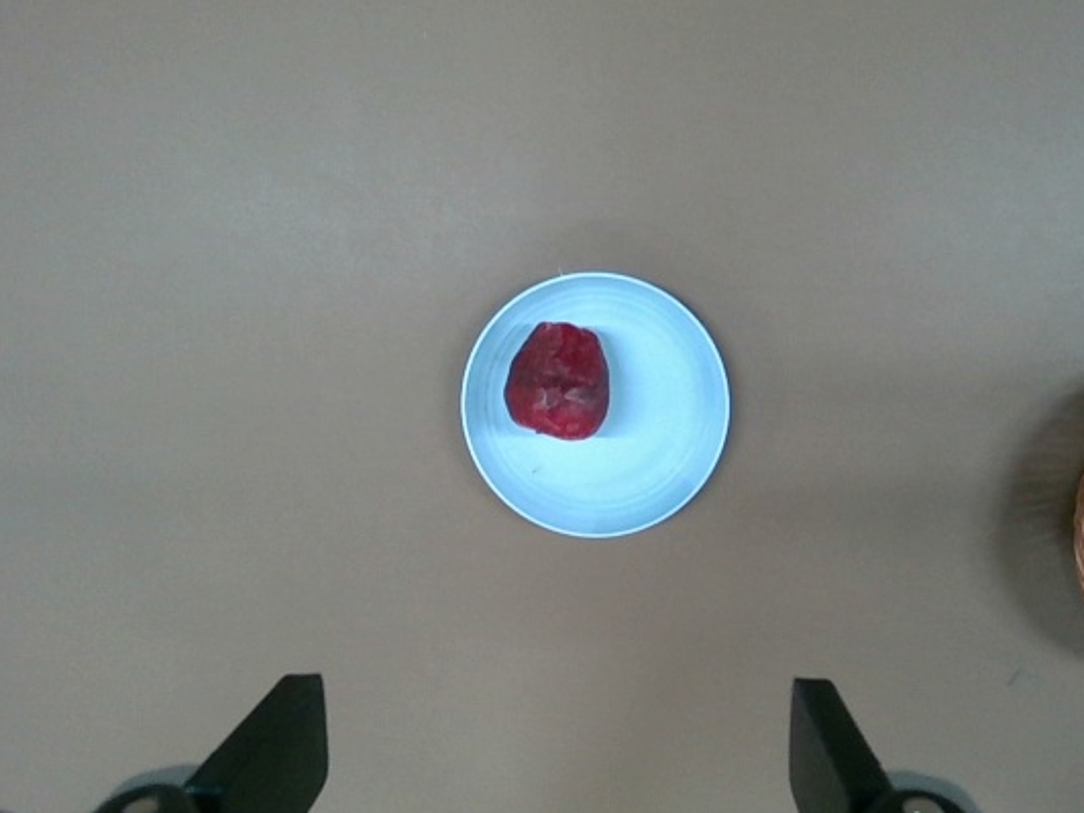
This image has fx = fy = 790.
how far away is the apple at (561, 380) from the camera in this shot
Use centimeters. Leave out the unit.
53.0
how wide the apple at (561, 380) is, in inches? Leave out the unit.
2.8
